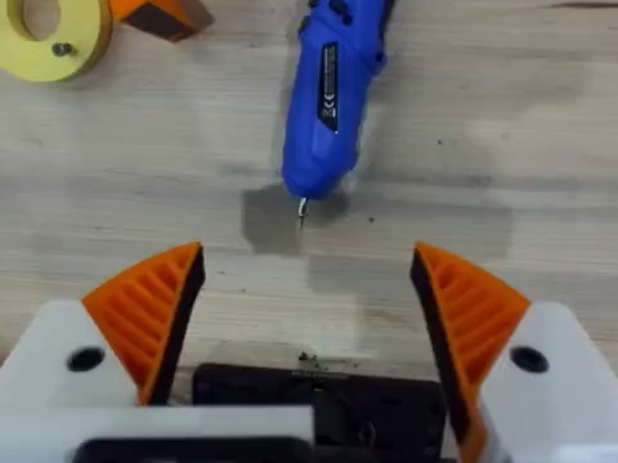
What's the range from the camera to point <370, 59>?

around 285 mm

What depth does the camera see point <153, 48> at?

around 319 mm

Using depth, how far is point <398, 233> from point <153, 48>?

around 218 mm

